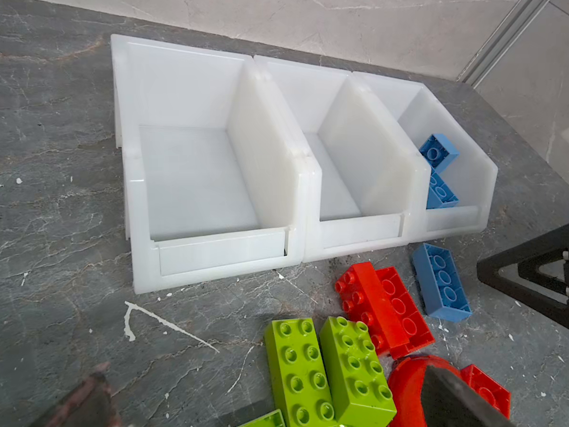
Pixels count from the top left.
The small blue brick near (440,198) is the target; the vertical direction the blue lego near (434,266) needs to travel in the image is up.
In the image, the sideways direction away from the small blue brick near (440,198) for the gripper is left.
With the camera unmoved, the horizontal direction the blue lego near (434,266) must move in to be centred is left.
